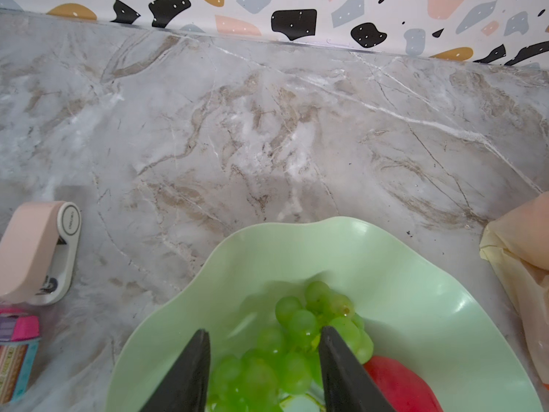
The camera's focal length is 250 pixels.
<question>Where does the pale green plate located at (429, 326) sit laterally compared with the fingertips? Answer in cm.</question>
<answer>10 centimeters right.</answer>
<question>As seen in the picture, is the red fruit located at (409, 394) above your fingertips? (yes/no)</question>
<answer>No.</answer>
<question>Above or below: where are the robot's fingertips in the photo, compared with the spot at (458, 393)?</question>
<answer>The robot's fingertips appear above the spot at (458, 393) in the photo.</answer>
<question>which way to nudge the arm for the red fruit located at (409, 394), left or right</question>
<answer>Right.</answer>
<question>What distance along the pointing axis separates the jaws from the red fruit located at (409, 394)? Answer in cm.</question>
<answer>Around 1 centimeter.</answer>
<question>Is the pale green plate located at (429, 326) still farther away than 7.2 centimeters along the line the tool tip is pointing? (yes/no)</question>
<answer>No.</answer>
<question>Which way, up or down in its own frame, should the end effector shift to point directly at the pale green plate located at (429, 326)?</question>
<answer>The gripper should go down.</answer>
